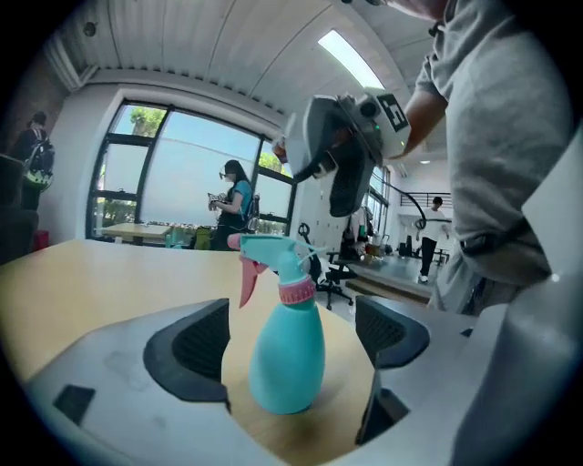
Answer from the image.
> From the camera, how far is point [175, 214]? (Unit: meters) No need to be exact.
About 1.73 meters.
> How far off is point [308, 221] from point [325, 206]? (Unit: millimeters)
435 millimeters
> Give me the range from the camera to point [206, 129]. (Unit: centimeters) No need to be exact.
The depth is 176 centimeters.
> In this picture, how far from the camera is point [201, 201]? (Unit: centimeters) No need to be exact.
Looks like 195 centimeters.
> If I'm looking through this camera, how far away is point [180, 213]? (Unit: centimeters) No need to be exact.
I'd say 178 centimeters.
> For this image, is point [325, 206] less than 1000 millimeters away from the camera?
No.
